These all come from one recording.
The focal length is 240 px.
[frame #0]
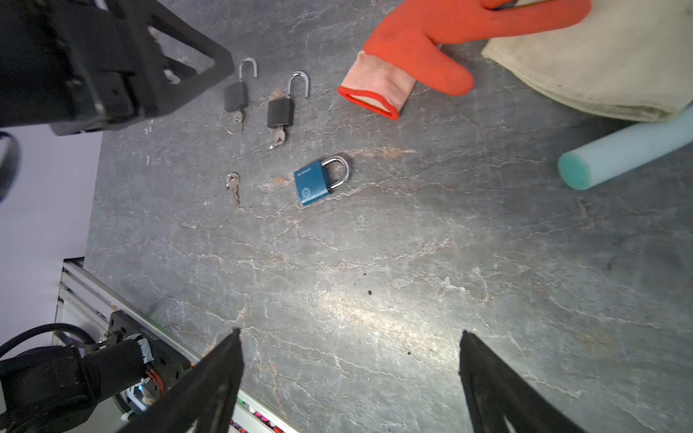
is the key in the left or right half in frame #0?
left
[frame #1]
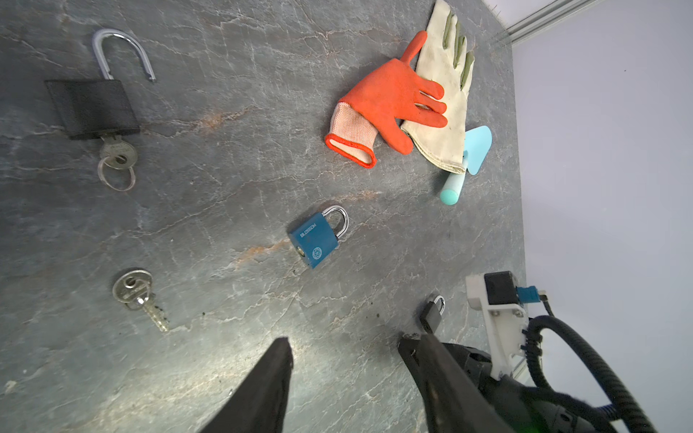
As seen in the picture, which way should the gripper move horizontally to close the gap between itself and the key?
left
